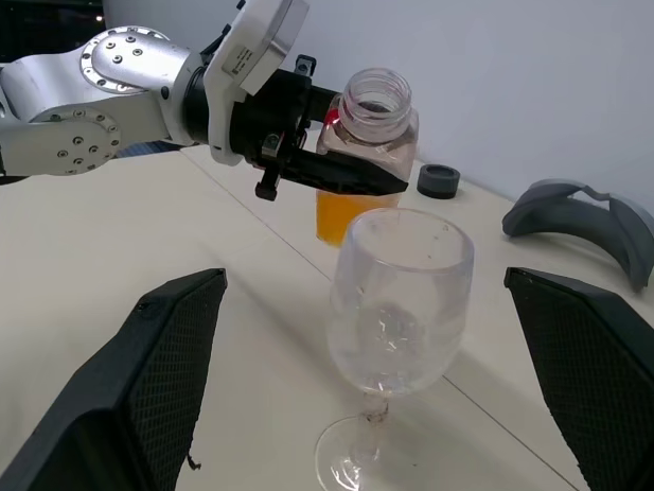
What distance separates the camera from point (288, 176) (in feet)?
0.814

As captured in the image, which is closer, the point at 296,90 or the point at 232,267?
the point at 296,90

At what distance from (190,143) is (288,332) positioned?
0.179 metres

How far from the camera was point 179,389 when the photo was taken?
7.4 cm

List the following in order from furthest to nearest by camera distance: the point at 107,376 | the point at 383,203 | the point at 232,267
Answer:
1. the point at 232,267
2. the point at 383,203
3. the point at 107,376

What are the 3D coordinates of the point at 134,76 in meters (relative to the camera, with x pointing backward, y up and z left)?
(-0.238, 0.097, 0.111)

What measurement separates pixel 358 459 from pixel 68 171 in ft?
0.854

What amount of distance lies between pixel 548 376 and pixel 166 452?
0.075 m

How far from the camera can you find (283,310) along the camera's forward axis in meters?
0.386

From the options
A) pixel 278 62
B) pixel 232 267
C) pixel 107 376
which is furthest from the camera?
pixel 232 267

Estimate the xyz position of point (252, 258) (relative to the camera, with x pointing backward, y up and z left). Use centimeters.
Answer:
(-45.4, -1.4, 8.0)

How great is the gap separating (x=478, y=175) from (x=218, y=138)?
53.9 centimetres

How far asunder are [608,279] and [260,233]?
410 mm

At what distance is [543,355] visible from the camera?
0.088m

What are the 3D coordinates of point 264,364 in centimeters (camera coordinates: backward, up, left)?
(-33.1, -9.5, 4.9)

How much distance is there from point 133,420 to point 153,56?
240mm

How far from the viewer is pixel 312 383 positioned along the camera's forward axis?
1.045ft

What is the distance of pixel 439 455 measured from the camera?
0.276m

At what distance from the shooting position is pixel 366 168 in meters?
0.240

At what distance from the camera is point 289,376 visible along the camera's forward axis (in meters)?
0.322

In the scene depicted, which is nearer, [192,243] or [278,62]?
[278,62]

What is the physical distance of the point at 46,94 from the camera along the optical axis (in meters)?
0.226

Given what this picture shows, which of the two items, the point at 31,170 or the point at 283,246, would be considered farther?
the point at 283,246
